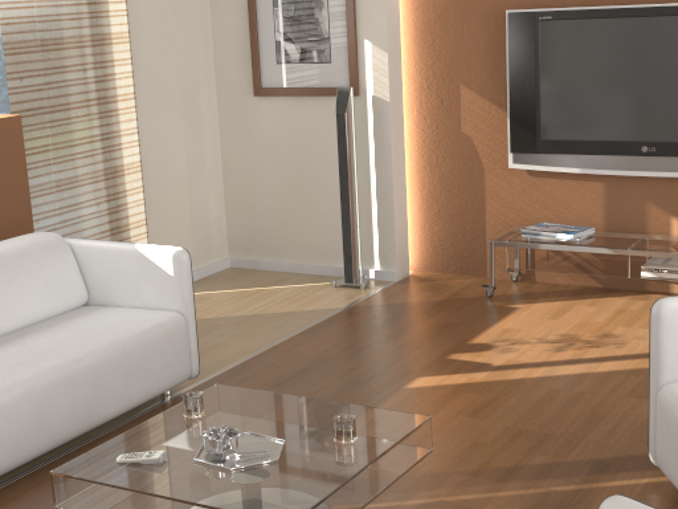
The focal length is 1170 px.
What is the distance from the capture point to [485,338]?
19.1 ft

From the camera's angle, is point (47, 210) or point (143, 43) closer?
point (47, 210)

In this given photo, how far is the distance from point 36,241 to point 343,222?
83.7 inches

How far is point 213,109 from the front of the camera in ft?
24.3

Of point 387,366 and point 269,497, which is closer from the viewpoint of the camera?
point 269,497

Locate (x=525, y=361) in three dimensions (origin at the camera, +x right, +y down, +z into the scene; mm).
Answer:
(863, 495, 5457)

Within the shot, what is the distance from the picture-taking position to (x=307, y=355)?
224 inches

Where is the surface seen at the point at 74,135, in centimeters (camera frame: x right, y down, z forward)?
(-142, -64, 630)

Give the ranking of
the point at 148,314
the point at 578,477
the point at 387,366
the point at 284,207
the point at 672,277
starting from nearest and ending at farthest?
the point at 578,477, the point at 148,314, the point at 387,366, the point at 672,277, the point at 284,207

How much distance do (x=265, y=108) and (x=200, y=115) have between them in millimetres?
409

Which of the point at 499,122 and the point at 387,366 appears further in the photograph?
the point at 499,122

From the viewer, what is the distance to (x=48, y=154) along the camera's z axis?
6136 mm

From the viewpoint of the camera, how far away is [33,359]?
4.57 meters

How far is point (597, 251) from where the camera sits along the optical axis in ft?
20.3

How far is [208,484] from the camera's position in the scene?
11.5 ft

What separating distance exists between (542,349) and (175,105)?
9.13ft

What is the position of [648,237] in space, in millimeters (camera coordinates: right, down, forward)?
(1651, -88, 6307)

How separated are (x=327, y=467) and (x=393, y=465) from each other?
0.27m

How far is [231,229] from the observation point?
24.9ft

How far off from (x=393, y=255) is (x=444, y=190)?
49 cm

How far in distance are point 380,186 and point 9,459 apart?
129 inches

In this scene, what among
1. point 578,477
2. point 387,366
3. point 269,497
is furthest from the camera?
point 387,366

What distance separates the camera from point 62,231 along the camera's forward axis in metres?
6.27
